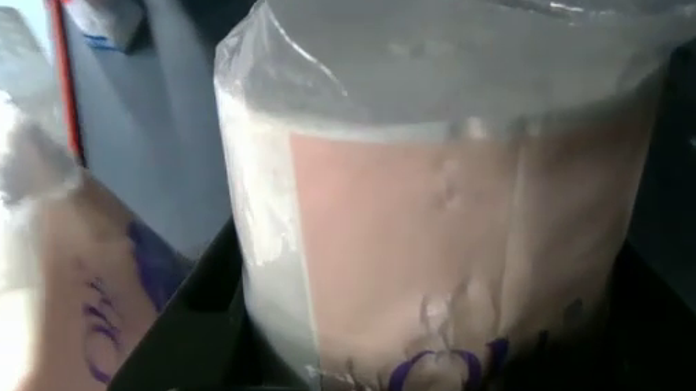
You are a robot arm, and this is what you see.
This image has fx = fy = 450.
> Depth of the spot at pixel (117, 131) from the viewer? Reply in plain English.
About 43.3cm.
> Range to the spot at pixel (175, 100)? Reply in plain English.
About 45.2cm from the camera.
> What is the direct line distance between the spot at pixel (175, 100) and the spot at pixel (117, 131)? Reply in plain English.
Somewhere around 5.9cm.
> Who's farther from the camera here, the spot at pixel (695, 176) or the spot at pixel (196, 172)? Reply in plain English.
The spot at pixel (196, 172), I'd say.
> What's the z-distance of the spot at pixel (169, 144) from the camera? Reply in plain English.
The depth is 41.8cm.
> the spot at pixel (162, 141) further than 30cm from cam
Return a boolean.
True
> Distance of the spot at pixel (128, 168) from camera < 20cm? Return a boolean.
False
